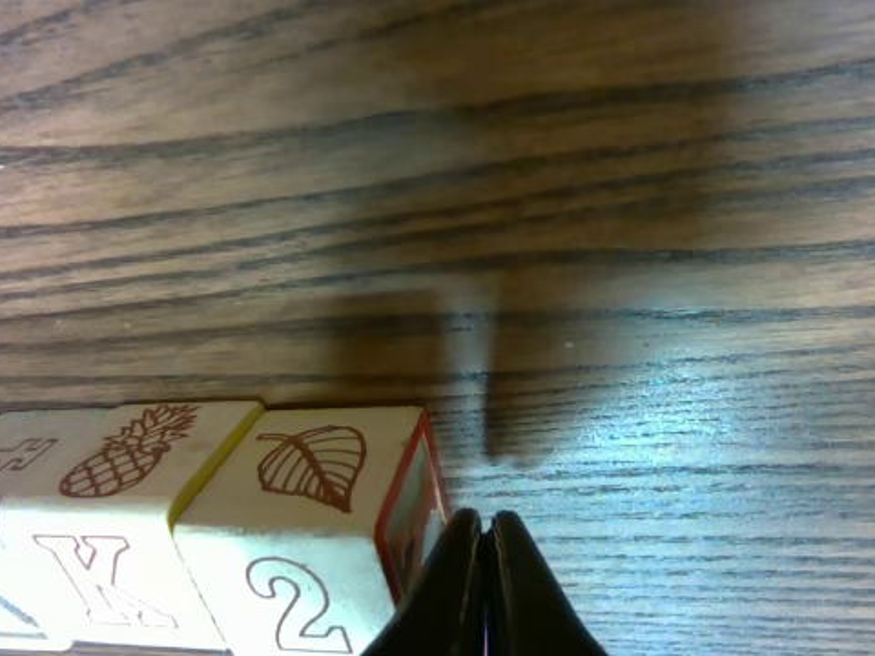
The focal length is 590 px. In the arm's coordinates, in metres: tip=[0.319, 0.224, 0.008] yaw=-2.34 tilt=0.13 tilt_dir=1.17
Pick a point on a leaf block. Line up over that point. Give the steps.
Leaf block: pixel (323, 478)
Where the gripper would land: (492, 480)
Gap right in the image ≈ -0.023 m
Gap up in the image ≈ 0.014 m
Image right, in the arm's axes = (cos(yaw), sin(yaw)) = (cos(-2.34), sin(-2.34)) = (-0.696, -0.718)
Image up, in the arm's axes = (-sin(yaw), cos(yaw)) = (0.718, -0.696)
Move = gap right * image right + gap up * image up = -0.023 * (-0.696, -0.718) + 0.014 * (0.718, -0.696) = (0.026, 0.007) m
Goal = tip + move = (0.319, 0.224) + (0.026, 0.007) = (0.345, 0.231) m
Length of the move = sqrt(0.026^2 + 0.007^2) = 0.027 m
Lined up before moving (within 0.02 m)? 0.027 >= 0.02, so no
